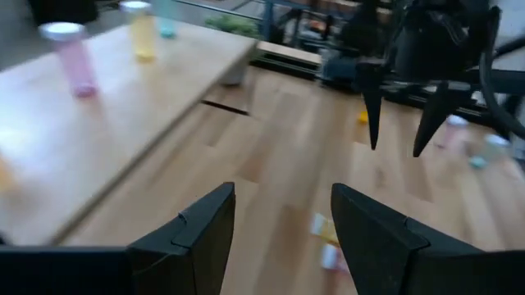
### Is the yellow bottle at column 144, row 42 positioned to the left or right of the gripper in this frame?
left

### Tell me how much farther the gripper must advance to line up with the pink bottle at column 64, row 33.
138 millimeters

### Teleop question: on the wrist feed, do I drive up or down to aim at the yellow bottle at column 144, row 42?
up

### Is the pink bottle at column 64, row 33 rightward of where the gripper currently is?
no

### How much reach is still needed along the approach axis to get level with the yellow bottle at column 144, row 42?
247 millimeters

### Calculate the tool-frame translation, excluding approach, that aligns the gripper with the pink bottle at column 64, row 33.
left 175 millimeters and up 72 millimeters

